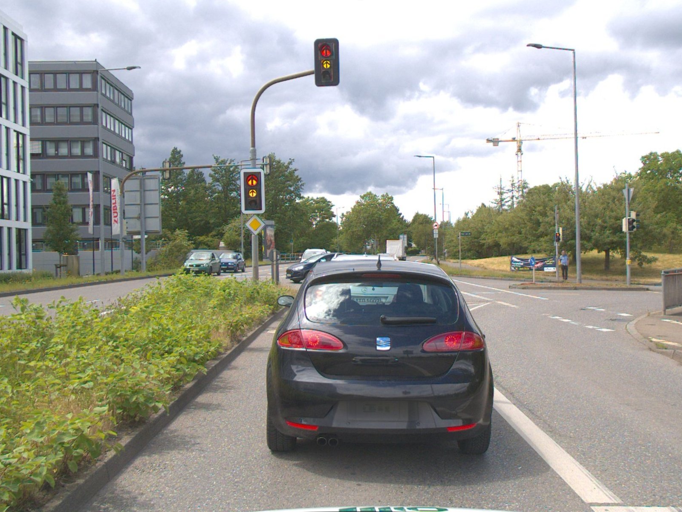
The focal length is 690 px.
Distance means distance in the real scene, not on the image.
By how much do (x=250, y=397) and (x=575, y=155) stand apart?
26819mm

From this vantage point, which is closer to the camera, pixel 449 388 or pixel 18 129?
pixel 449 388

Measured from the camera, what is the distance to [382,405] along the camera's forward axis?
15.4ft

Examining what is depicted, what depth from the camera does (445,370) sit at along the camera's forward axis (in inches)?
188

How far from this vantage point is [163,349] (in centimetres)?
755

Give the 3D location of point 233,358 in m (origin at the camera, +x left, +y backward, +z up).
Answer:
(1.50, -9.67, -1.36)

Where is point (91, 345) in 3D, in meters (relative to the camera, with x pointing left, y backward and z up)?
(2.77, -7.71, -0.94)

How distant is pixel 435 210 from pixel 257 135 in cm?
4904

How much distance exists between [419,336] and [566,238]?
43929mm

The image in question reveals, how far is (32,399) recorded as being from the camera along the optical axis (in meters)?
5.49

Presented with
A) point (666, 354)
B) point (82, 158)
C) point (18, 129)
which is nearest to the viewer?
point (666, 354)

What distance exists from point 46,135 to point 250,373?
235 feet

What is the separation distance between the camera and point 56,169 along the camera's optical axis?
72.5 meters

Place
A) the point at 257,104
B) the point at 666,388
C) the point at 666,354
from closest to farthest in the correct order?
the point at 666,388 → the point at 666,354 → the point at 257,104

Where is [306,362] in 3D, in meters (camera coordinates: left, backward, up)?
(0.25, -4.89, -0.72)

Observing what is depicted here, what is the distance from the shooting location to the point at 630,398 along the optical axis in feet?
24.4

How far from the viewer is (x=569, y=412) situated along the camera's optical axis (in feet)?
22.1

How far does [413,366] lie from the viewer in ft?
15.6

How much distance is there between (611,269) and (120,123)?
188 feet

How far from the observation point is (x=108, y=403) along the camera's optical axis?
532cm

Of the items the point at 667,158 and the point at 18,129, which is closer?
the point at 18,129

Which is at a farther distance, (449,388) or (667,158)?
(667,158)

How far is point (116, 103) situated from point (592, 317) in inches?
2833
